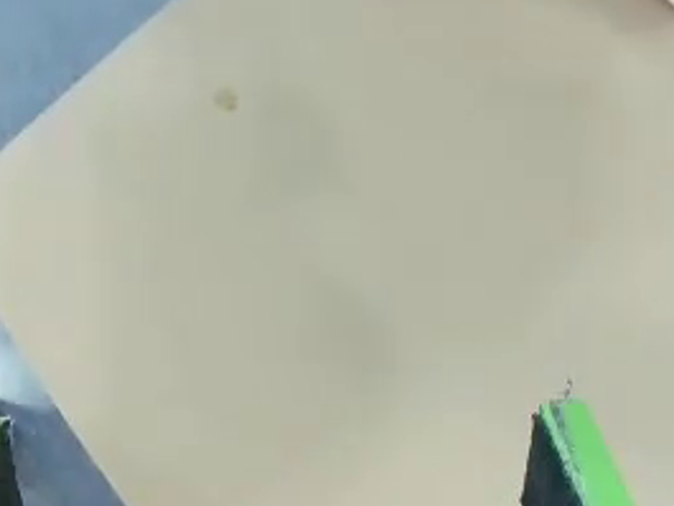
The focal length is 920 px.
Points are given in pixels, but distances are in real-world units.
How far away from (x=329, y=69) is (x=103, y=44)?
1146 millimetres

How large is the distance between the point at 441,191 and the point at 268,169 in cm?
13.4

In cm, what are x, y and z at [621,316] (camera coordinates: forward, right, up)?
(64.8, 20.6, -4.8)

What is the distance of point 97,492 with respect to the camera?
162.7 centimetres

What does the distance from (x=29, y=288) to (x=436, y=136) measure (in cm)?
34.9

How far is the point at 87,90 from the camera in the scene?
74.4 centimetres

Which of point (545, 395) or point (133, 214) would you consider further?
point (133, 214)

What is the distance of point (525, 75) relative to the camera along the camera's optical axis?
2.244 feet

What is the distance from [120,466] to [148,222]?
19.4cm

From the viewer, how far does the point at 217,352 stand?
69.3cm

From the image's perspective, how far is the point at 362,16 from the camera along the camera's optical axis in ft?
2.336

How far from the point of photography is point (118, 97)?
736mm

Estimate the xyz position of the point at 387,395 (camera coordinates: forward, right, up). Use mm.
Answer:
(668, 38, -104)

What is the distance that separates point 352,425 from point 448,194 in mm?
185

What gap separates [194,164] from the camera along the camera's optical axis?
71.7cm

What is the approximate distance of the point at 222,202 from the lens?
709mm

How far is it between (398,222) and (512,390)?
0.150 meters

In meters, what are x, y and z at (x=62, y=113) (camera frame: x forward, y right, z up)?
(0.744, -0.230, 0.116)

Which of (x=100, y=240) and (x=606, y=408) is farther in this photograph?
(x=100, y=240)

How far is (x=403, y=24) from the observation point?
2.316ft
